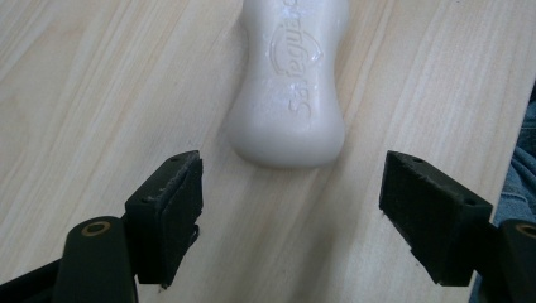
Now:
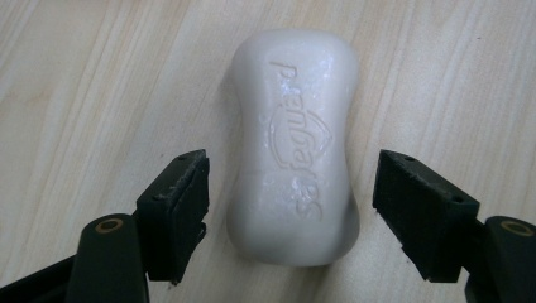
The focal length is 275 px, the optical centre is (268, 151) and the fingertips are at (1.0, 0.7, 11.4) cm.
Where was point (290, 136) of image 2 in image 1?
[287, 50]
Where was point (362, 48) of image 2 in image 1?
[355, 4]
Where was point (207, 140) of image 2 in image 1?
[217, 72]
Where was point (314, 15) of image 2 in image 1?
out of view
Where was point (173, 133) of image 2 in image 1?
[188, 65]
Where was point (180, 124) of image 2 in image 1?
[194, 59]
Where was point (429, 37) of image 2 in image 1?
out of view
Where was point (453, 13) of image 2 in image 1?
out of view
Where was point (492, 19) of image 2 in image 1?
out of view
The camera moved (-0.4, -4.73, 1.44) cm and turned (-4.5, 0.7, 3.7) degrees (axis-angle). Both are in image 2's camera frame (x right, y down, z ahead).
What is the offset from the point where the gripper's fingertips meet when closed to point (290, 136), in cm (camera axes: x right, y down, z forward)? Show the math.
Match in image 1: (287, 50)
Lens distortion: small
Corrected for the turn = (287, 50) rotated by (4.5, -0.7, -3.7) degrees = (277, 24)
Parallax in y = 24 - 136 = -112 px
Pixels from centre = 24 - 151 = -127 px
Depth = (focal length * move down - pixels from centre * move ahead) / parallax = (275 * (-4.73) - (-127) * 1.44) / (-112) = (-1300.75 - (-182.88)) / (-112) = -1117.87 / (-112) = 10.0 cm
Right of the camera = (x - centre x) * depth / focal length = (290 - 268) * 10.0 / 275 = 0.8 cm
Down from the camera = (y - centre y) * depth / focal length = (136 - 151) * 10.0 / 275 = -0.5 cm
From the fingertips = (right, down, depth) - fingertips = (0.8, -0.5, 10.0) - (1.0, 0.7, 11.4) = (-0.2, -1.2, -1.4) cm
Would the fingertips close on that exact spot? maybe
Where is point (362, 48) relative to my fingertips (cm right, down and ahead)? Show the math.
Match in image 1: (355, 4)
Lens distortion: small
Corrected for the turn = (355, 4) rotated by (4.5, -0.7, -3.7) degrees = (345, -30)
Parallax in y = -30 - 48 = -78 px
Pixels from centre = -30 - 151 = -181 px
Depth = (focal length * move down - pixels from centre * move ahead) / parallax = (275 * (-4.73) - (-181) * 1.44) / (-78) = (-1300.75 - (-260.64)) / (-78) = -1040.11 / (-78) = 13.3 cm
Right of the camera = (x - centre x) * depth / focal length = (362 - 268) * 13.3 / 275 = 4.5 cm
Down from the camera = (y - centre y) * depth / focal length = (48 - 151) * 13.3 / 275 = -5.0 cm
From the fingertips = (right, down, depth) - fingertips = (4.5, -5.0, 13.3) - (1.0, 0.7, 11.4) = (3.5, -5.7, 1.9) cm
Would the fingertips close on that exact spot? no
